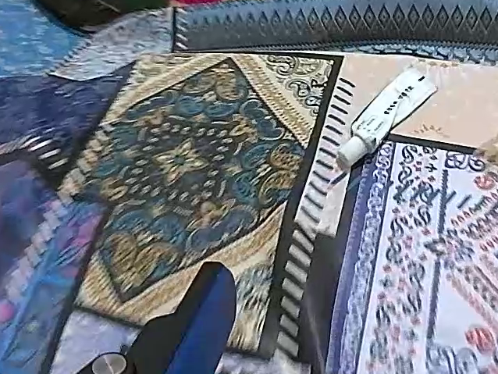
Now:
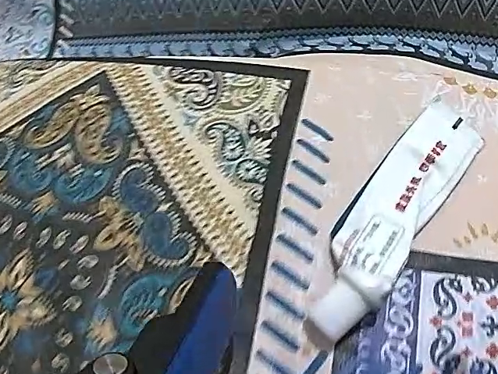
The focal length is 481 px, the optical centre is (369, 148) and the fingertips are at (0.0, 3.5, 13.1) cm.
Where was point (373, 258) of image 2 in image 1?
[371, 131]
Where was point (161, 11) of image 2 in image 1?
[251, 31]
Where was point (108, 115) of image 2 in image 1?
[234, 77]
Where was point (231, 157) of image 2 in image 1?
[302, 95]
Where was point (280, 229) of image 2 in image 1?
[327, 123]
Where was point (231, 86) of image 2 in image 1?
[302, 63]
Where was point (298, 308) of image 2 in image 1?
[334, 152]
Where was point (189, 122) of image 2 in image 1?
[279, 81]
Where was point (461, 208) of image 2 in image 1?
[420, 118]
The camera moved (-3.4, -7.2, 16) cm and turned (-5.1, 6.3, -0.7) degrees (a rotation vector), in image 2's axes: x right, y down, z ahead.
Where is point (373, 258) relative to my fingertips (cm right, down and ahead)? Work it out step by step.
Same point in image 1: (371, 131)
Lens distortion: small
With the camera's turn undone = (371, 131) rotated by (5.1, -6.3, 0.7) degrees = (318, 87)
Disparity in y = 87 - 258 = -171 px
Pixels from centre = 87 - 148 = -61 px
Depth = (focal length * move down - pixels from centre * move ahead) / disparity = (481 * (-7.2) - (-61) * 16) / (-171) = (-3463.2 - (-976)) / (-171) = -2487.2 / (-171) = 14.5 cm
Right of the camera = (x - centre x) * depth / focal length = (373 - 369) * 14.5 / 481 = 0.1 cm
Down from the camera = (y - centre y) * depth / focal length = (258 - 148) * 14.5 / 481 = 3.3 cm
Offset = (right, down, depth) - fingertips = (0.1, 3.3, 14.5) - (0.0, 3.5, 13.1) = (0.1, -0.2, 1.4) cm
Between the fingers? maybe
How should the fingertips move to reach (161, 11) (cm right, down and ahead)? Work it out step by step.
Same point in image 1: (251, 31)
Lens distortion: too large to triangulate
Depth by eye: about 28.6 cm
Right of the camera: about -13.6 cm
Down from the camera: about -9.0 cm
Offset = (right, down, depth) - fingertips = (-13.6, -9.0, 28.6) - (0.0, 3.5, 13.1) = (-13.6, -12.5, 15.5) cm
Between the fingers? no
